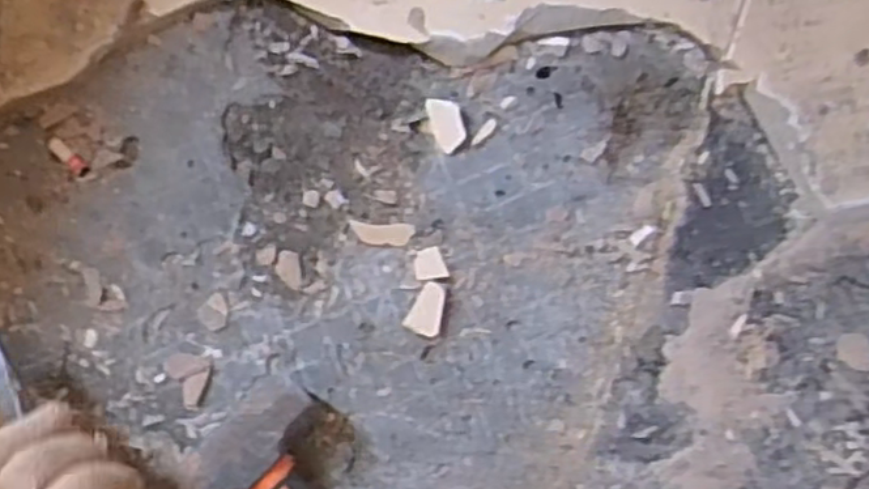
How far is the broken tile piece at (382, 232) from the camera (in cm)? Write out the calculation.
Edges: (350, 229), (415, 233)
Real size ≈ 4.1 cm
Apparent size = √((415 - 350)² + (233 - 229)²) = 65 px
Focal length ≈ 880 px
Depth = focal length · real size / apparent size = 880 · 4.1 / 65 = 55.5 cm
